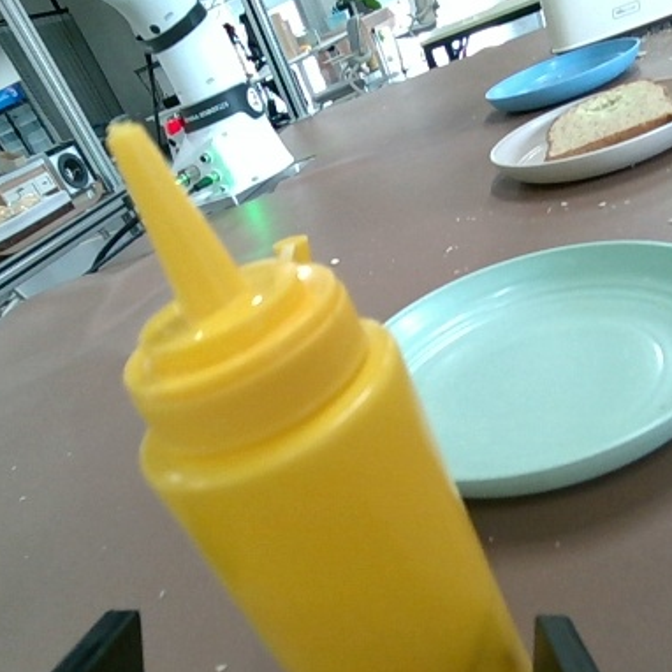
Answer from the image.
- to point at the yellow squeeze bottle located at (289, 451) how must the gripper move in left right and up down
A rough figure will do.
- 0 cm to the left; 6 cm up
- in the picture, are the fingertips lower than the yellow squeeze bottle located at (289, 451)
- yes
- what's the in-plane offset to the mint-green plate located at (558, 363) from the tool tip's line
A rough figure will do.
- 10 cm to the right; 5 cm up
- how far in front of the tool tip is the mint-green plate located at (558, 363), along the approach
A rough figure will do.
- roughly 18 cm
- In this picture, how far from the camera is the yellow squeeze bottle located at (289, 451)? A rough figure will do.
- roughly 10 cm
